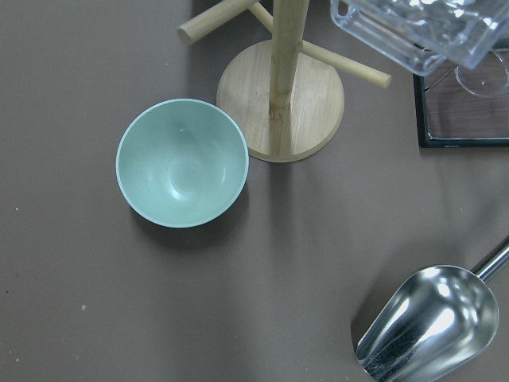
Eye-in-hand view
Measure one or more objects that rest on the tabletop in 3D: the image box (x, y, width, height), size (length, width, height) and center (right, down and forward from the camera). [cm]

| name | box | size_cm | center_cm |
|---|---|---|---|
| light green bowl | [116, 99, 132, 129] | [13.1, 13.0, 5.5] | [-7.5, -2.7, 40.7] |

